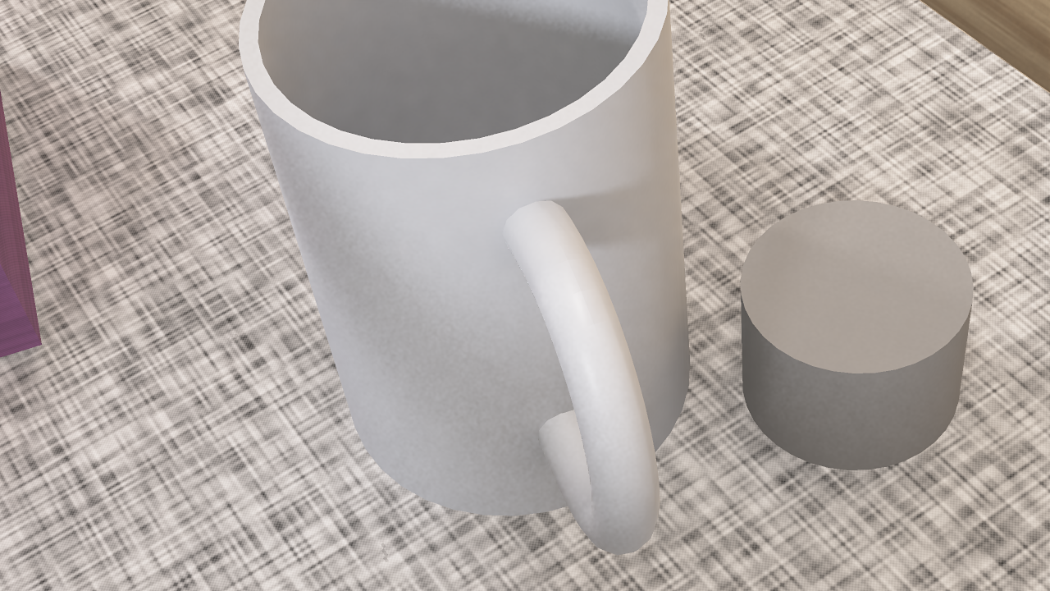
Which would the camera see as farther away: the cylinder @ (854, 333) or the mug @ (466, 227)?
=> the cylinder
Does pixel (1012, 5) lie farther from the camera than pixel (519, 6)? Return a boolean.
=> true
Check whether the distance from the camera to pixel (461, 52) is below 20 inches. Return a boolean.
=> true
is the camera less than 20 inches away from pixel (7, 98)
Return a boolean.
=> true
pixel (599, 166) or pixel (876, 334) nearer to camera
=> pixel (599, 166)
